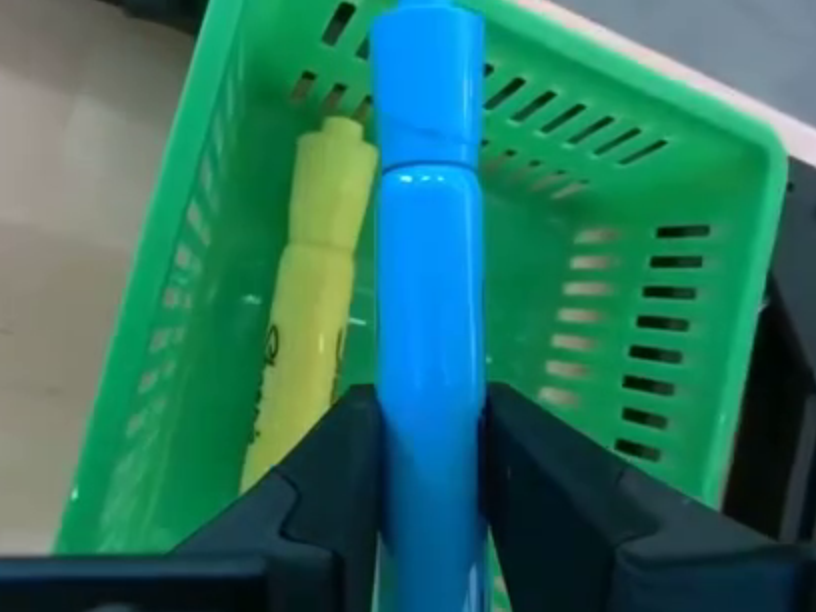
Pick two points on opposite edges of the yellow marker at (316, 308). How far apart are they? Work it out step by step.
Real size ≈ 1.7 cm
Edge pixels: (272, 300), (348, 314)
Apparent size = √((348 − 272)² + (314 − 300)²) = 77 px
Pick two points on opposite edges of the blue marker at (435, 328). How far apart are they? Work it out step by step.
Real size ≈ 1.6 cm
Edge pixels: (377, 329), (483, 328)
Apparent size = √((483 − 377)² + (329 − 328)²) = 106 px
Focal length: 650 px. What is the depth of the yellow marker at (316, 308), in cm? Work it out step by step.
Depth = focal length × real size / apparent size = 650 × 1.7 / 77 = 14.4 cm
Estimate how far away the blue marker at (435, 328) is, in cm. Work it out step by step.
Depth = focal length × real size / apparent size = 650 × 1.6 / 106 = 9.8 cm
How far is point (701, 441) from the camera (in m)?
0.13
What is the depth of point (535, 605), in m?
0.08
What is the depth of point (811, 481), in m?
0.19
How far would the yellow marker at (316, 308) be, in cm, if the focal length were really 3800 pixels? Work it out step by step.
Depth = focal length × real size / apparent size = 3800 × 1.7 / 77 = 83.9 cm
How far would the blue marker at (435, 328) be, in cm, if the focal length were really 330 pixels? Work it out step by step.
Depth = focal length × real size / apparent size = 330 × 1.6 / 106 = 5.0 cm
